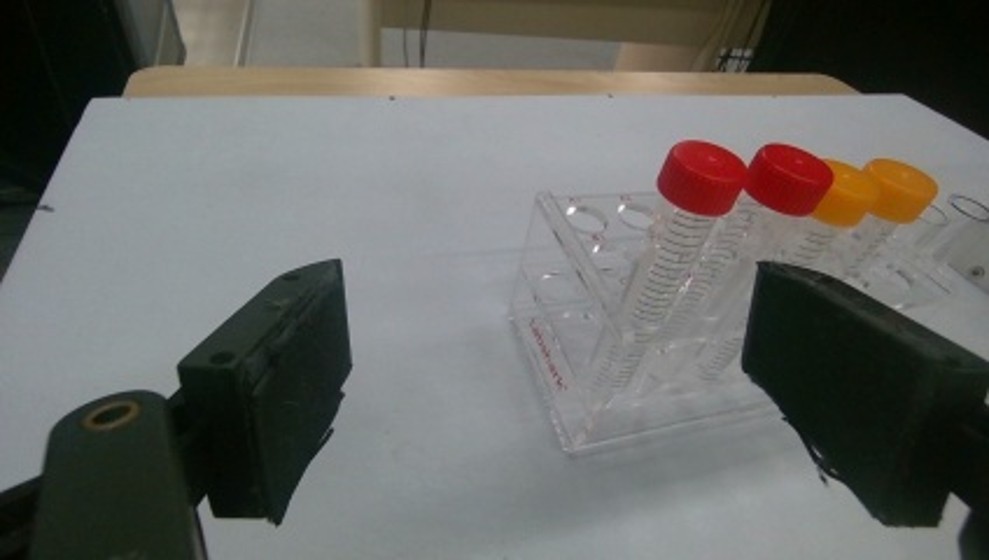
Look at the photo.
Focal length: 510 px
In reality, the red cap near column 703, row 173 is 20 millimetres wide.
